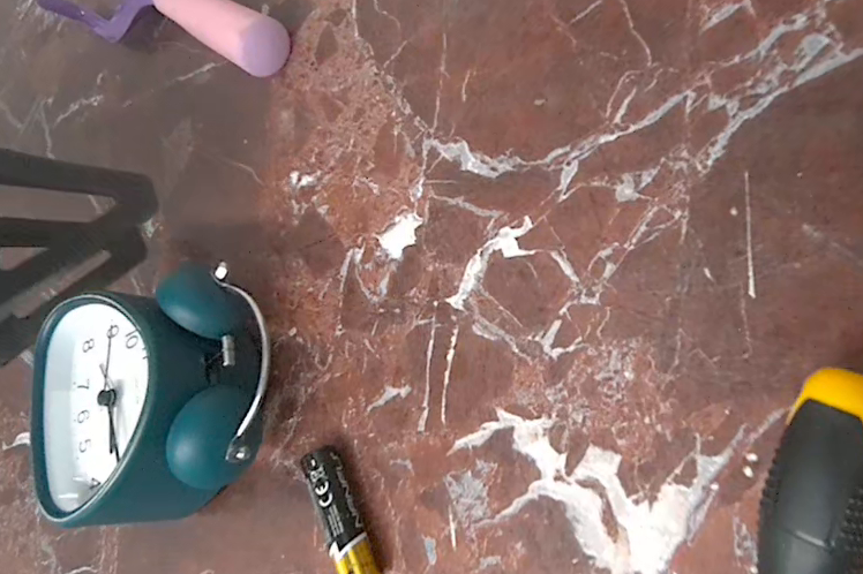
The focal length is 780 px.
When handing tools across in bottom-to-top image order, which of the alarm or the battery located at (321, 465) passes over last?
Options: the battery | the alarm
the alarm

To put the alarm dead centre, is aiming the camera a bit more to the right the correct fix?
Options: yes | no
no

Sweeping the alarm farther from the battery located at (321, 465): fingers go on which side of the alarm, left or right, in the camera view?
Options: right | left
right

